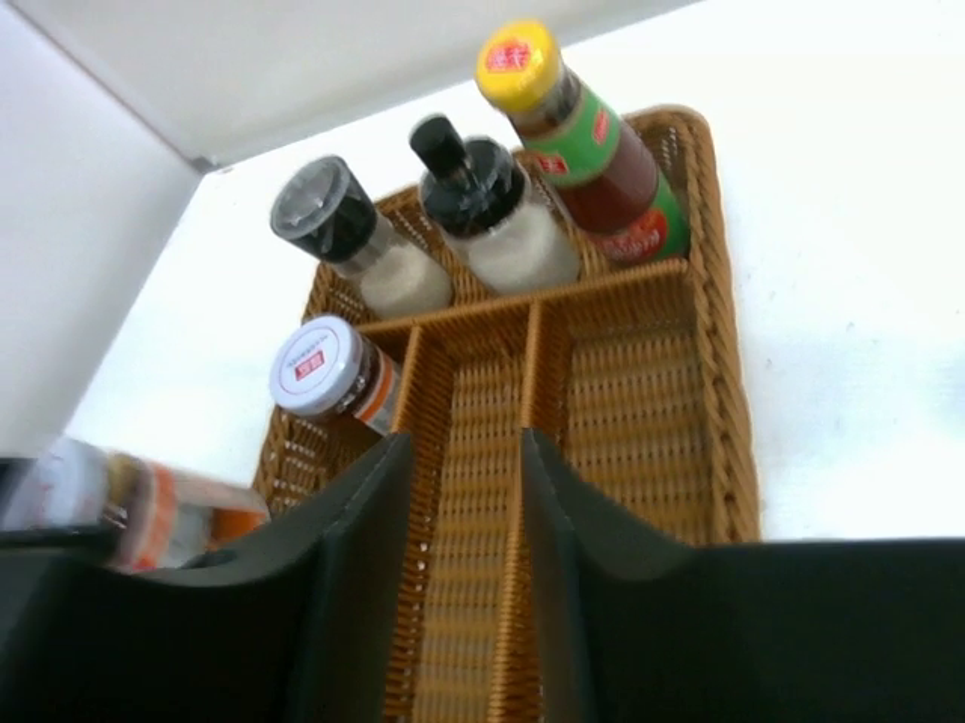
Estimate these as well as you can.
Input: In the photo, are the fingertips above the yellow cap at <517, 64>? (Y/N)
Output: N
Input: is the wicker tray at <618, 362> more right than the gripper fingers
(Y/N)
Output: Y
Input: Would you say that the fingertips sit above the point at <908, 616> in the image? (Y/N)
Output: Y
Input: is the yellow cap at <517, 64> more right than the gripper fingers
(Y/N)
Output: Y
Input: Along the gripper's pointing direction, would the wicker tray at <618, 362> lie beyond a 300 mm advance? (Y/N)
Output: N
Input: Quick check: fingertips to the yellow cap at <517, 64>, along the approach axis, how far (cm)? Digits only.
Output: 14.8
